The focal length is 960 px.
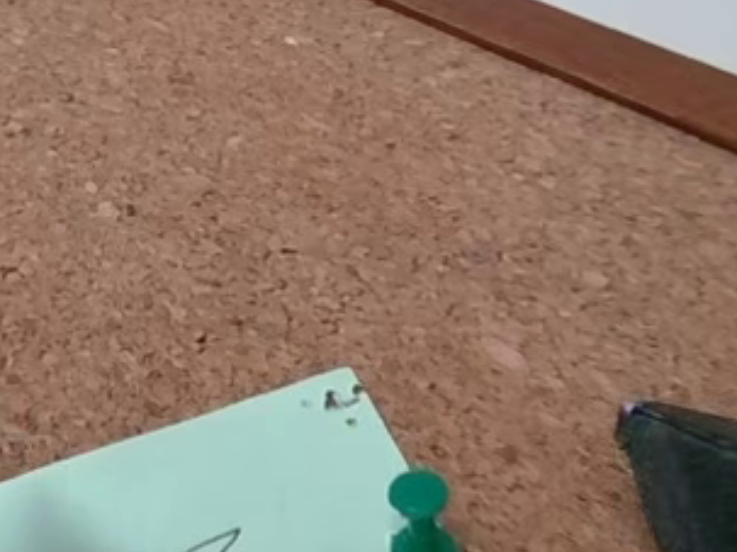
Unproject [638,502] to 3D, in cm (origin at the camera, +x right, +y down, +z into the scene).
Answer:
(3.3, 2.8, 12.3)

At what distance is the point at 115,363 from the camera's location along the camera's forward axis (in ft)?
0.435

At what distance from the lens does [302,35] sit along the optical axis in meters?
0.195

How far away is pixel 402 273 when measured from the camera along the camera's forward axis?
0.488ft

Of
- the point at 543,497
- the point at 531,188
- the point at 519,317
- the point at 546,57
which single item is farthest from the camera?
the point at 546,57

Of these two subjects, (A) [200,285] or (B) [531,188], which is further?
(B) [531,188]

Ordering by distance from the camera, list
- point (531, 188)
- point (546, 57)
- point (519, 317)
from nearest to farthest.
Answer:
point (519, 317), point (531, 188), point (546, 57)

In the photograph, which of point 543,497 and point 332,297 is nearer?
point 543,497

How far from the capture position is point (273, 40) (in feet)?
0.636

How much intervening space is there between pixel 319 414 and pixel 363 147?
0.059 metres

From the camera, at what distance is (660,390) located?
136mm

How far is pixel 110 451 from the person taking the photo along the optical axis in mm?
122

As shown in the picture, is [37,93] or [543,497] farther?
[37,93]

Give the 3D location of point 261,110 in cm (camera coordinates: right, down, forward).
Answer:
(-2.0, -3.0, 17.7)

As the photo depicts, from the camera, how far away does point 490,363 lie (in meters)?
0.137

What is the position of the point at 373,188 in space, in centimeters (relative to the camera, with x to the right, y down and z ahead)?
(0.0, -1.4, 16.3)

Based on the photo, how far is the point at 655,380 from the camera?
13.7cm

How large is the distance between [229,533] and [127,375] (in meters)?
0.030

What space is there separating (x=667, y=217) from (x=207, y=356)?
0.077m

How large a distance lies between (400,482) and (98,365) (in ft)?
0.160

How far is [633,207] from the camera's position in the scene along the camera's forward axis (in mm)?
163

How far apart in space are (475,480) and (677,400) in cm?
3.1

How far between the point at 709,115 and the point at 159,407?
4.35 inches
